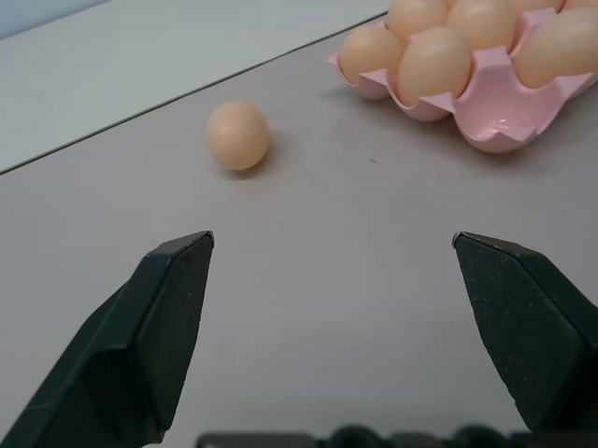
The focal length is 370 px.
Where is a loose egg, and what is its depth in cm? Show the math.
Location: (237, 135)
Edges: (226, 102), (249, 168)
Apparent size = sqrt((249 - 226)^2 + (168 - 102)^2) = 70 px
Real size: about 4.0 cm
Depth = focal length * real size / apparent size = 370 * 4.0 / 70 = 21.1 cm
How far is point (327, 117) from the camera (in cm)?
24.6
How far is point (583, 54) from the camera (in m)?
0.175
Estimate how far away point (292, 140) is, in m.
0.237
